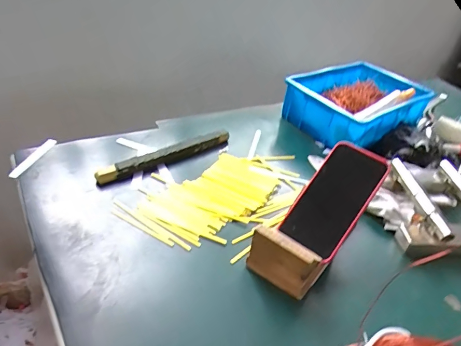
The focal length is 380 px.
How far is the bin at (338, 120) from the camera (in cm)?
84.6
